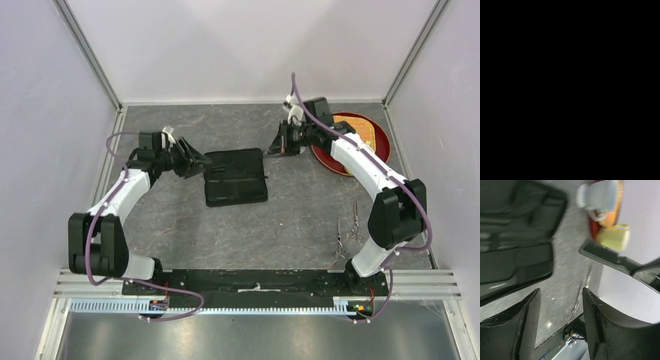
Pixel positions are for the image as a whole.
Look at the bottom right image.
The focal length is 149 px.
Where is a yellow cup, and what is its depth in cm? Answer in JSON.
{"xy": [614, 236], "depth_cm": 56.9}
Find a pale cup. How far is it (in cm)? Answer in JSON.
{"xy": [599, 195], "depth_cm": 38.7}
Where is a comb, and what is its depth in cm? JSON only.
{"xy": [606, 257], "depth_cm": 26.4}
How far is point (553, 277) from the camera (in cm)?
43.3
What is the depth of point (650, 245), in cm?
73.4
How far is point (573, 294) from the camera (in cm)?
59.1
